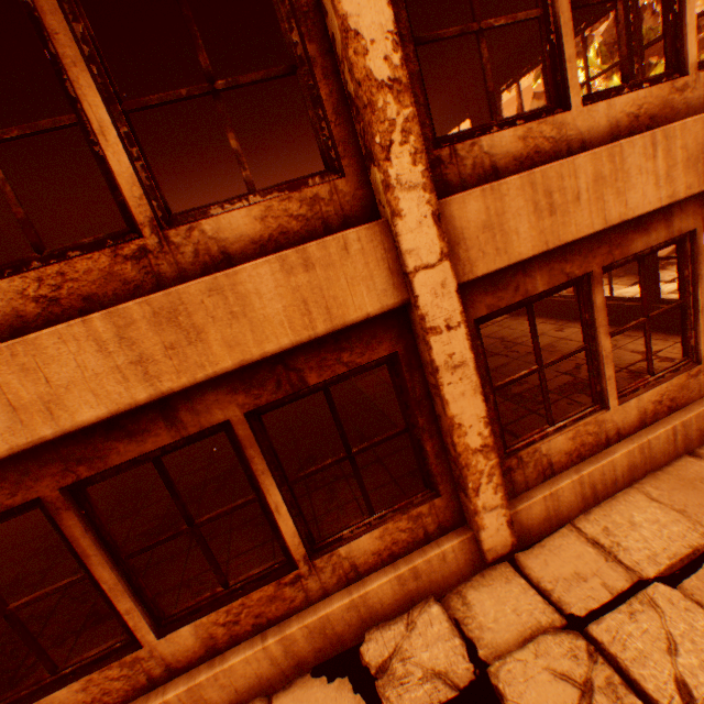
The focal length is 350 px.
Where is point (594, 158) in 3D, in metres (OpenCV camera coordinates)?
(2.11, -1.68, 3.06)

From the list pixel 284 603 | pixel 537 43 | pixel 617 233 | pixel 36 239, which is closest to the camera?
pixel 36 239

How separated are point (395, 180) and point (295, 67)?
1061mm

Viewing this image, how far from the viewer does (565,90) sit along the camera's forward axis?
303cm

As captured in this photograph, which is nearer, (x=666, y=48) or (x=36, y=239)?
(x=36, y=239)

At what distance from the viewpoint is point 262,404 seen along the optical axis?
282 cm

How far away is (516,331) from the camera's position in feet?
26.6

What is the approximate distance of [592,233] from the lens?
322 centimetres

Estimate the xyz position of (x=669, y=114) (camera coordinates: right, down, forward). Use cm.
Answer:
(301, -225, 334)

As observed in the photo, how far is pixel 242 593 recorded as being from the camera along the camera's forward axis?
10.2 ft

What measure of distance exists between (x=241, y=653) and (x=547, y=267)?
14.6ft

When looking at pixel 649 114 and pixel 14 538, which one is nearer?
pixel 649 114

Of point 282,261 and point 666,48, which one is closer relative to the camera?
point 282,261

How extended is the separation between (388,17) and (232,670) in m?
5.23

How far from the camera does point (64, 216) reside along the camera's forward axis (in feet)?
21.4

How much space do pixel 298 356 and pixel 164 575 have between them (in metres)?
3.58

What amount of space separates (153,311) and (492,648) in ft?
12.1

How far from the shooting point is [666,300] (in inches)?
231

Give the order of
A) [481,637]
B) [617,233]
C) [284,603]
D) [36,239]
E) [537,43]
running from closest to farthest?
[36,239] → [481,637] → [284,603] → [617,233] → [537,43]

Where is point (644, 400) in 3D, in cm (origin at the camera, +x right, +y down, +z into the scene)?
(331, 56, 399)

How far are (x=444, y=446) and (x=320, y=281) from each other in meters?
1.97

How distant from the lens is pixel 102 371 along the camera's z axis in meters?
2.36

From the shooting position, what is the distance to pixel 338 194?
2672 millimetres
